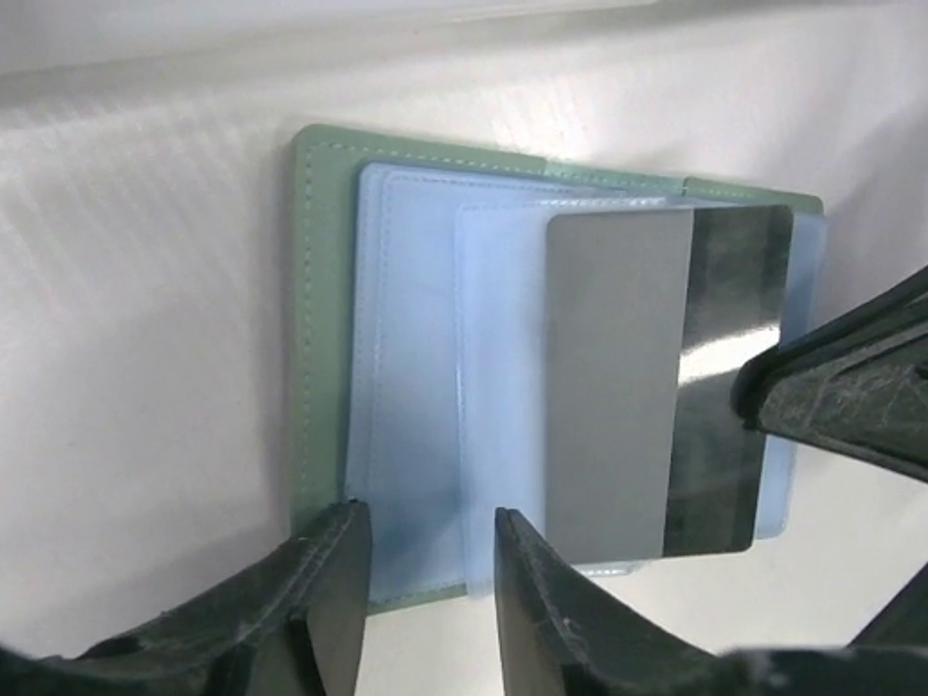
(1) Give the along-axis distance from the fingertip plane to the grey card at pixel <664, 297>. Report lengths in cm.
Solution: About 4.5 cm
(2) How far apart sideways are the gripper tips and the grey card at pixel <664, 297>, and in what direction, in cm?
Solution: 5.5 cm to the right
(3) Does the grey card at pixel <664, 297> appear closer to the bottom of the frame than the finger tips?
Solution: No
